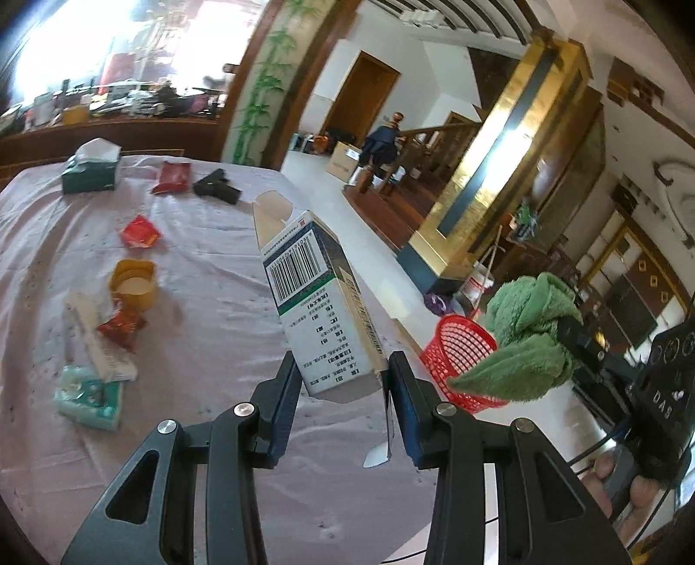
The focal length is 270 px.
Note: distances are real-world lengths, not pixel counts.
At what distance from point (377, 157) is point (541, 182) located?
191.6 cm

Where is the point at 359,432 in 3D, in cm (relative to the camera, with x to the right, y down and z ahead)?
(1.6, 16.3, 27.3)

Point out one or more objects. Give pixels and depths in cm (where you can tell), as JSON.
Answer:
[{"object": "pale tablecloth", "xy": [209, 313], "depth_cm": 31.0}, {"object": "yellow cap", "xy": [132, 282], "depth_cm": 27.6}, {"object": "green tissue box", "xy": [91, 172]}, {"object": "tissue pack", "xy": [89, 398]}, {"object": "basket", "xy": [456, 347], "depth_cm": 53.8}]

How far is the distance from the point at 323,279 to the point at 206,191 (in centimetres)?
53.3

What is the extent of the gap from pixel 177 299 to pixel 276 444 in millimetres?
309

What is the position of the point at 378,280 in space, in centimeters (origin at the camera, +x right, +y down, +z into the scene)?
(25.3, -6.7, 205.0)

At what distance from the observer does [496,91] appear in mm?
3123

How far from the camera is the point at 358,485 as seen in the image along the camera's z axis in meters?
0.222

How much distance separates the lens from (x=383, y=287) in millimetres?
2014

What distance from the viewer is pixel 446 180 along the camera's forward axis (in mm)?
3127

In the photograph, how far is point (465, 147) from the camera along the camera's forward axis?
3091 mm

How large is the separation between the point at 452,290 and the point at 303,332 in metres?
2.382

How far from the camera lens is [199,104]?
655mm

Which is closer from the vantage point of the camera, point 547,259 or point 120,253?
point 120,253

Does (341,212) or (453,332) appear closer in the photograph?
(453,332)

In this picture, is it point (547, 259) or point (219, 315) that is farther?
point (547, 259)

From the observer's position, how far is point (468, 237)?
1.851 metres

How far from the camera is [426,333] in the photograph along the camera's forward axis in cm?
182.4
